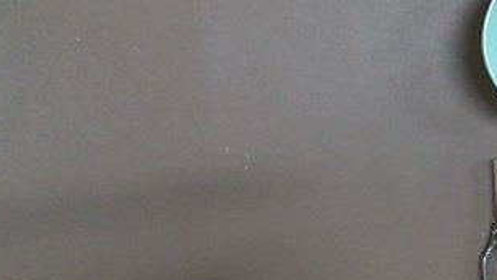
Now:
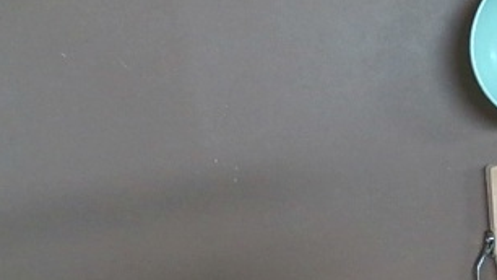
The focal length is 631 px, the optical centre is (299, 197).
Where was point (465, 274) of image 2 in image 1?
[471, 265]
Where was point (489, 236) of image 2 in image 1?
[496, 229]
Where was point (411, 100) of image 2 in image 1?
[422, 91]
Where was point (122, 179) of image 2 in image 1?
[134, 165]
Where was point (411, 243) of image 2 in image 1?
[419, 233]
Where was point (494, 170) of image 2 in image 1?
out of view
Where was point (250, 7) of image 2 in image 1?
out of view
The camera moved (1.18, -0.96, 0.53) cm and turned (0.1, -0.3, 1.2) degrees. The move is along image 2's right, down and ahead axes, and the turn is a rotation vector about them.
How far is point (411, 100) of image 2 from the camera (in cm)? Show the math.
In image 1: (422, 91)
Lens distortion: small
Without the rotation = (422, 91) rotated by (-0.1, 0.3, -1.2) degrees = (423, 89)
Parallax in x = 423 - 411 = 12 px
Pixels from centre = 423 - 299 = 124 px
Depth = (focal length × move right - pixels from centre × move ahead) / parallax = (631 × 1.18 - 124 × 0.53) / 12 = (744.58 - 65.72) / 12 = 678.86 / 12 = 56.6 cm
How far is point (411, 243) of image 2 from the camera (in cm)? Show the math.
In image 1: (419, 233)
Lens distortion: small
Without the rotation = (419, 233) rotated by (-0.1, 0.3, -1.2) degrees = (423, 232)
Parallax in x = 423 - 411 = 12 px
Pixels from centre = 423 - 299 = 124 px
Depth = (focal length × move right - pixels from centre × move ahead) / parallax = (631 × 1.18 - 124 × 0.53) / 12 = (744.58 - 65.72) / 12 = 678.86 / 12 = 56.6 cm
